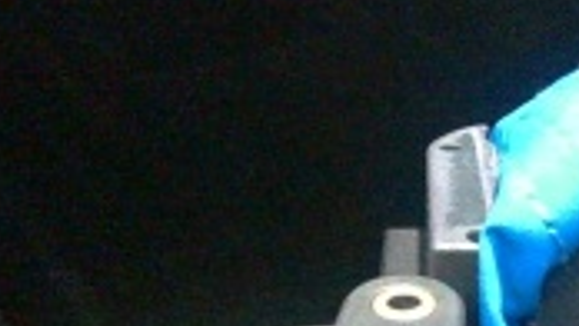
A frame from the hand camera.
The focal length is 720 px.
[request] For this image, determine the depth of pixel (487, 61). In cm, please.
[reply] 119.7cm
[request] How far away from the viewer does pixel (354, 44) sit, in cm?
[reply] 122.8cm
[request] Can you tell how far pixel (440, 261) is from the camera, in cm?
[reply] 8.2cm
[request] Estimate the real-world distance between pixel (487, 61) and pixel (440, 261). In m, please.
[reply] 1.175m
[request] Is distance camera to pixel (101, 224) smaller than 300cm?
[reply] yes
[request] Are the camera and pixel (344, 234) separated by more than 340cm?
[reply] no
